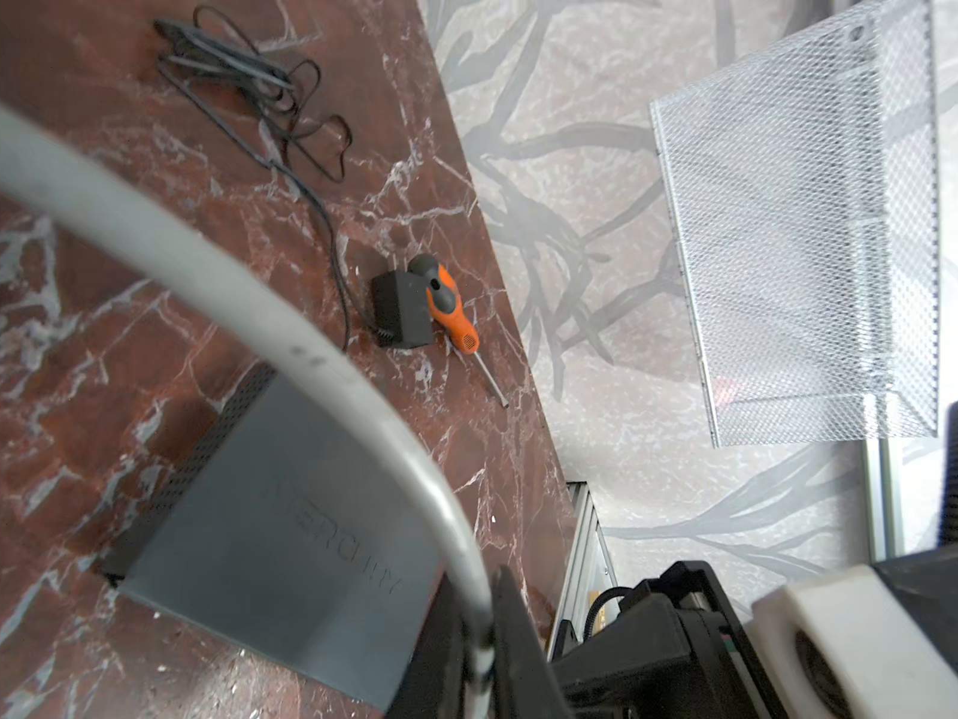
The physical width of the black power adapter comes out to 0.038m.
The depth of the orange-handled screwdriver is 0.334m.
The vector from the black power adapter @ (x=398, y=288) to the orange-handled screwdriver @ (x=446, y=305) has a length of 0.060m.
